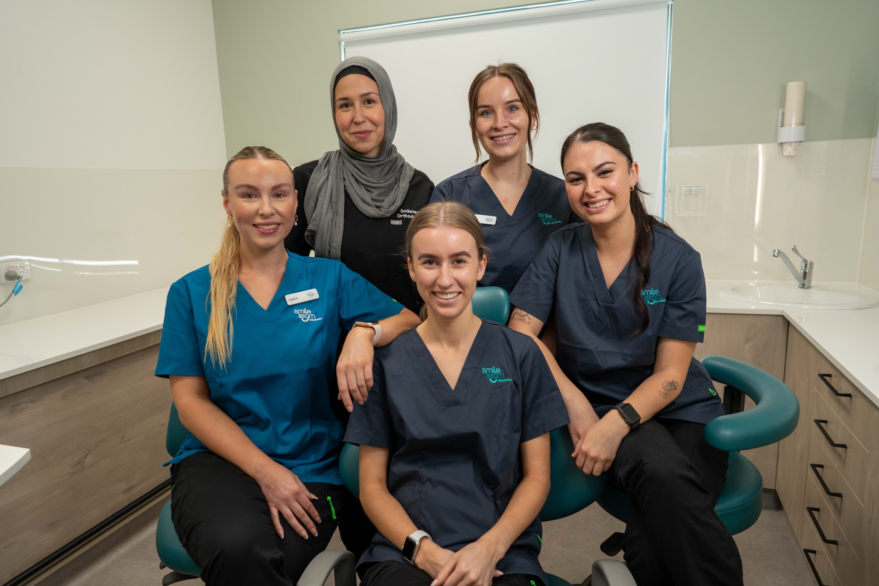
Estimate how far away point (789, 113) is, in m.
2.44
